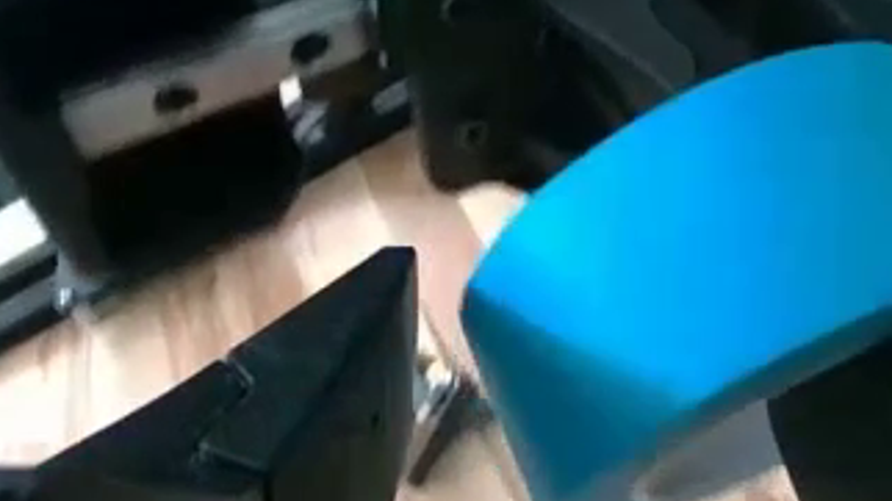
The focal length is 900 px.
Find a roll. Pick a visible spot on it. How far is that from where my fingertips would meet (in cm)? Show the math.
Where the fingertips would meet: at (590, 308), depth ≈ 11.0 cm
Roll: at (799, 217), depth ≈ 8.1 cm
Forward = object depth − fingertip depth = 8.1 − 11.0 = -2.9 cm
Right of the fingertips ≈ 1.6 cm
Down from the fingertips ≈ -1.3 cm
Straight-line distance = √(forward² + right² + down²) = √((-2.9)² + 1.6² + (-1.3)²) = 3.6 cm
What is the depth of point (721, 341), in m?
0.077
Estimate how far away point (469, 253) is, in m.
0.487
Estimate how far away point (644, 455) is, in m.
0.082
